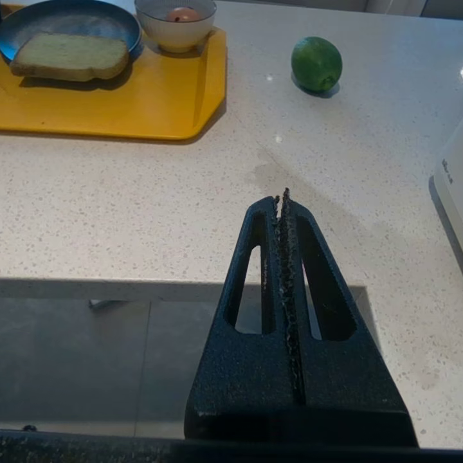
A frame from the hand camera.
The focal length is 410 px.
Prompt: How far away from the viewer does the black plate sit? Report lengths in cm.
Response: 60.8

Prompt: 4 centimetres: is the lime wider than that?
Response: Yes.

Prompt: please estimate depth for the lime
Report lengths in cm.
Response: 55.3

